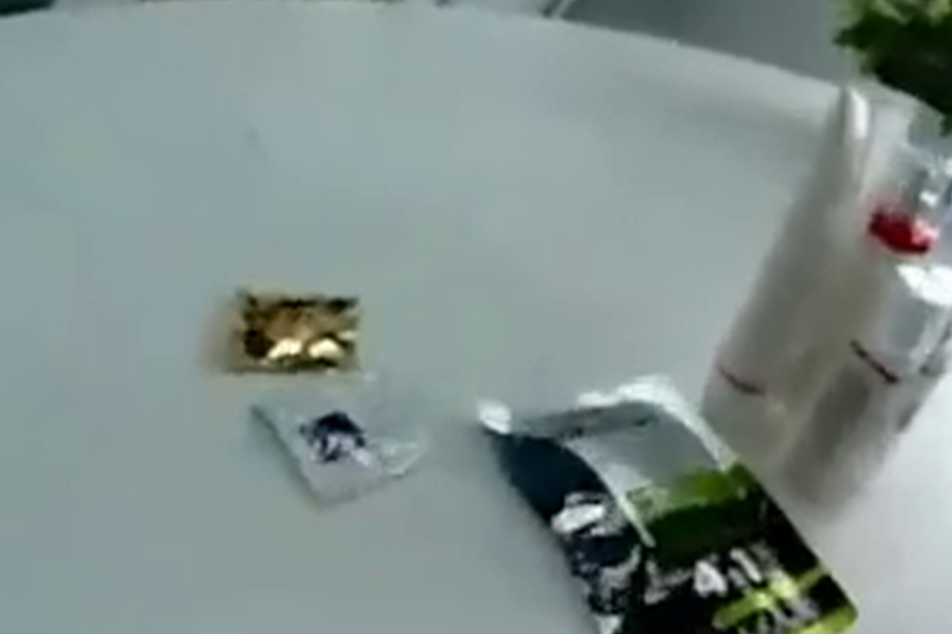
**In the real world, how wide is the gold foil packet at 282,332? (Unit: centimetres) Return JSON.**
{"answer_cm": 6.1}

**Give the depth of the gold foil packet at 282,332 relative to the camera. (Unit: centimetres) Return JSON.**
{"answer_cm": 33.4}

